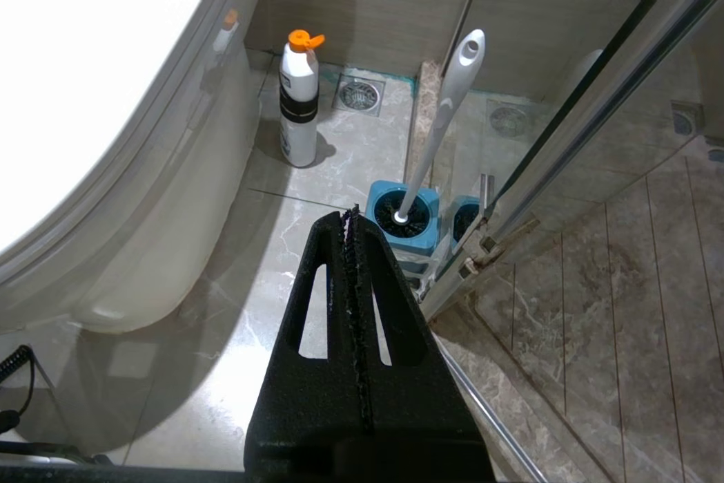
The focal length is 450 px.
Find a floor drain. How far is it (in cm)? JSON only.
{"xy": [357, 94], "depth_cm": 87.2}
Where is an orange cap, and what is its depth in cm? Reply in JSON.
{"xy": [302, 43], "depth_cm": 59.2}
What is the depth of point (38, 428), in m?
0.642
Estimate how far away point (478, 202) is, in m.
0.474
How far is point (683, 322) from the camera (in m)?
0.643
